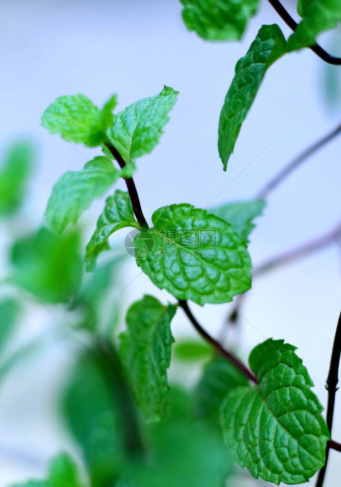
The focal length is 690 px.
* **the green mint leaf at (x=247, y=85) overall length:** 4.9 cm
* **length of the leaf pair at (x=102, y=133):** 6.0 cm
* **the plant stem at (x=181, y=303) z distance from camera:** 25.6 cm
